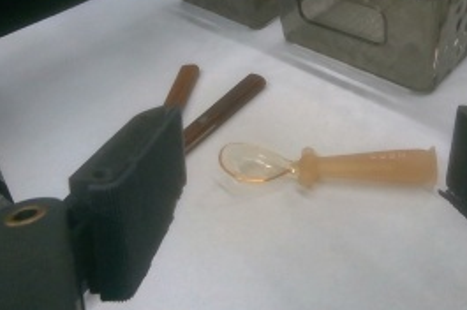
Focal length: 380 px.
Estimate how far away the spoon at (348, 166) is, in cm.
24.1
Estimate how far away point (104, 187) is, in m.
0.061
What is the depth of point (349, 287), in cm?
18.6
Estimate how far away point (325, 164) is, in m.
0.232
